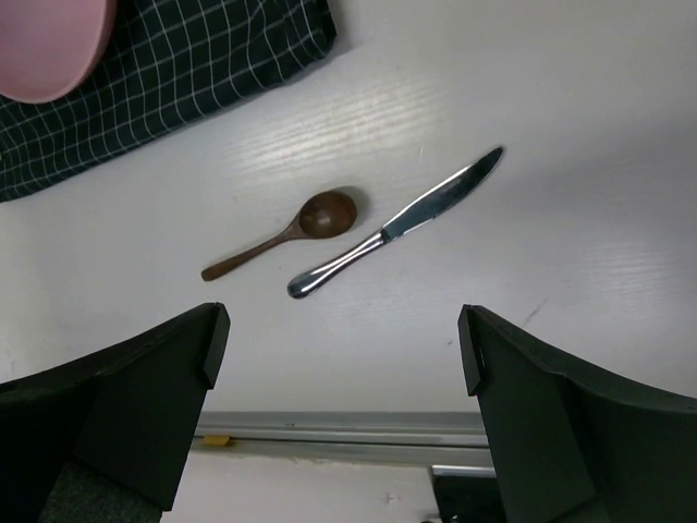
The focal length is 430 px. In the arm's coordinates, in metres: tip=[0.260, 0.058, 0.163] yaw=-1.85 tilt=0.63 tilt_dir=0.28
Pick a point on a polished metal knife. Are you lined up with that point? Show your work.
Polished metal knife: at (451, 191)
Where the gripper would land if lowered vertically: (433, 216)
Error right in the picture ≈ 0.010 m
Error up in the picture ≈ 0.016 m
Picture right, in the arm's axes = (cos(yaw), sin(yaw)) = (cos(-1.85), sin(-1.85)) = (-0.276, -0.961)
Picture up, in the arm's axes = (-sin(yaw), cos(yaw)) = (0.961, -0.276)
Move = error right · picture right + error up · picture up = 0.010 · (-0.276, -0.961) + 0.016 · (0.961, -0.276) = (0.013, -0.014) m
New position = tip + move = (0.260, 0.058) + (0.013, -0.014) = (0.273, 0.044) m
Length of the move = √(0.013² + (-0.014)²) = 0.019 m
Lined up (within 0.02 m)? 0.019 < 0.02, so yes
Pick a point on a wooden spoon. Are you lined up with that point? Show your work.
Wooden spoon: at (328, 215)
Where the gripper would land if lowered vertically: (433, 216)
Error right in the picture ≈ -0.067 m
Error up in the picture ≈ -0.002 m
Picture right, in the arm's axes = (cos(yaw), sin(yaw)) = (cos(-1.85), sin(-1.85)) = (-0.276, -0.961)
Picture up, in the arm's axes = (-sin(yaw), cos(yaw)) = (0.961, -0.276)
Move = error right · picture right + error up · picture up = -0.067 · (-0.276, -0.961) + (-0.002) · (0.961, -0.276) = (0.017, 0.065) m
New position = tip + move = (0.260, 0.058) + (0.017, 0.065) = (0.277, 0.123) m
Length of the move = √(0.017² + 0.065²) = 0.067 m
Lined up (within 0.02 m)? 0.067 ≥ 0.02, so no
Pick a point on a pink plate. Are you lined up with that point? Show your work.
Pink plate: at (54, 40)
Where the gripper would land if lowered vertically: (433, 216)
Error right in the picture ≈ -0.299 m
Error up in the picture ≈ 0.116 m
Picture right, in the arm's axes = (cos(yaw), sin(yaw)) = (cos(-1.85), sin(-1.85)) = (-0.276, -0.961)
Picture up, in the arm's axes = (-sin(yaw), cos(yaw)) = (0.961, -0.276)
Move = error right · picture right + error up · picture up = -0.299 · (-0.276, -0.961) + 0.116 · (0.961, -0.276) = (0.194, 0.255) m
New position = tip + move = (0.260, 0.058) + (0.194, 0.255) = (0.454, 0.313) m
Length of the move = √(0.194² + 0.255²) = 0.320 m
Lined up (within 0.02 m)? 0.320 ≥ 0.02, so no
